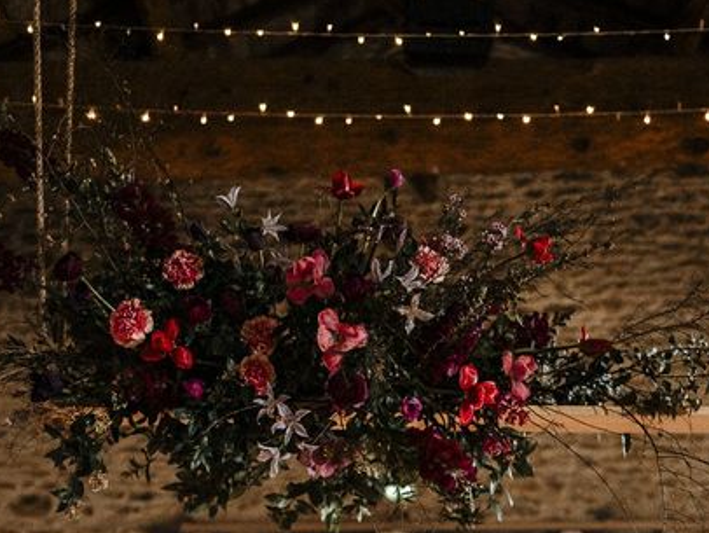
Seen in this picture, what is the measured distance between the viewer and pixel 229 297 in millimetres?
2332

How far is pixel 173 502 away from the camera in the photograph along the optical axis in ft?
20.7

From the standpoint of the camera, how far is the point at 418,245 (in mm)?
2442

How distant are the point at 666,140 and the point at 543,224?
2116mm

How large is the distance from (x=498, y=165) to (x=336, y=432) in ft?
8.08

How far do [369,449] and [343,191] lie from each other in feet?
1.63

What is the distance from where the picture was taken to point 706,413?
3.08m

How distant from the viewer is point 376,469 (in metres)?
2.31

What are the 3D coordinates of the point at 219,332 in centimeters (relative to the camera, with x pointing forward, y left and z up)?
(231, 25, -12)

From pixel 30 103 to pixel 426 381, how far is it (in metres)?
2.45

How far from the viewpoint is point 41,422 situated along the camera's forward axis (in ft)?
7.82

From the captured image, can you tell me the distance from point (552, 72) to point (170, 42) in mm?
1886

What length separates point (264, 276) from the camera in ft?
7.82

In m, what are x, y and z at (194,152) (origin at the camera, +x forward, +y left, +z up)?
(4.63, 0.60, 0.42)

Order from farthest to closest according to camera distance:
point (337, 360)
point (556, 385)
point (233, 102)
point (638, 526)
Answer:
point (638, 526), point (233, 102), point (556, 385), point (337, 360)

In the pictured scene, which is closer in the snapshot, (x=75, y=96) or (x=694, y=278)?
(x=75, y=96)

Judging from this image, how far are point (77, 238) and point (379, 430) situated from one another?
14.3 feet

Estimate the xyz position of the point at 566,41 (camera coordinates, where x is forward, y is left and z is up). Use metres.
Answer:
(6.78, -1.15, 1.22)

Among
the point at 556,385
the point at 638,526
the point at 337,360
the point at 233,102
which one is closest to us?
the point at 337,360

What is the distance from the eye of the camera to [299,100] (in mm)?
4604

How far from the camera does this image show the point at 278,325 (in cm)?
234

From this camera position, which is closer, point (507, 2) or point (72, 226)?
point (72, 226)
